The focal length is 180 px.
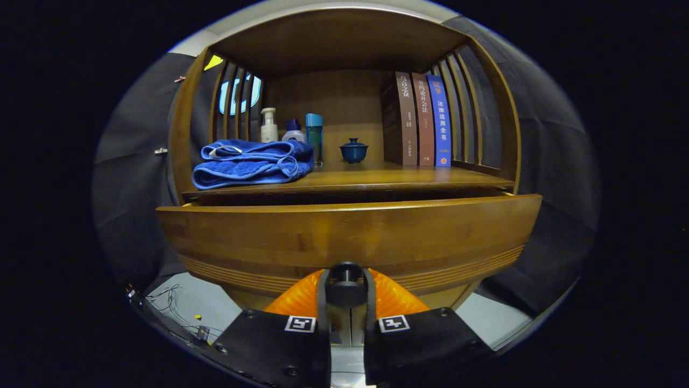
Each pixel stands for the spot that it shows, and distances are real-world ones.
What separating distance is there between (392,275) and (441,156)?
32.2 cm

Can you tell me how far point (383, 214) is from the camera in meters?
0.13

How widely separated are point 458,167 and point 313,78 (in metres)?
0.51

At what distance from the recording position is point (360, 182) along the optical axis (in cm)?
19.7

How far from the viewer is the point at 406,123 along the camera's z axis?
32.6cm

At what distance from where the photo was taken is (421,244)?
13.6 centimetres

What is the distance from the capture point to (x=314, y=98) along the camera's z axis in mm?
446

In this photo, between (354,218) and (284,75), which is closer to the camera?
(354,218)

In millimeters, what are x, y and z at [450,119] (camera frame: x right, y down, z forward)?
(239, -218, 320)

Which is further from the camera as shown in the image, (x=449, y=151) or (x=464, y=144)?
(x=449, y=151)

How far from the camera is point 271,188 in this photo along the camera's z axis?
18.9 cm

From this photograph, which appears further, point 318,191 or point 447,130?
point 447,130

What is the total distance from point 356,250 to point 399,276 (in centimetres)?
5.4

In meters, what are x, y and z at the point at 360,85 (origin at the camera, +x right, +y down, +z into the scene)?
(0.038, -0.406, 0.430)

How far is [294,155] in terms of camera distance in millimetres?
239

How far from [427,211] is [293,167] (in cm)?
16.8

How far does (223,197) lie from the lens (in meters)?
0.19

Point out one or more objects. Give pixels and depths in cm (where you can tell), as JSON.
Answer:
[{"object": "small blue lidded cup", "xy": [353, 150], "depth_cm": 39.2}, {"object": "countertop", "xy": [377, 178]}, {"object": "folded blue towel", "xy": [250, 161], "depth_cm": 20.7}, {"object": "pump bottle", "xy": [268, 127], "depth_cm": 36.1}]
